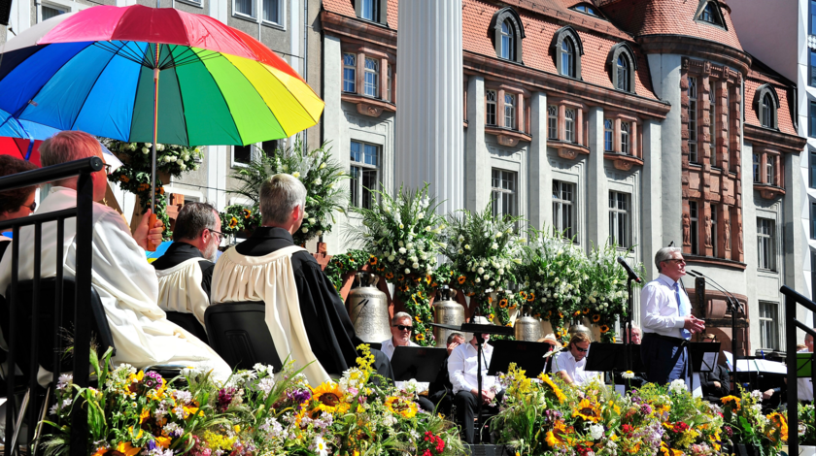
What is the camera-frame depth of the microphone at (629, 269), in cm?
1030.5
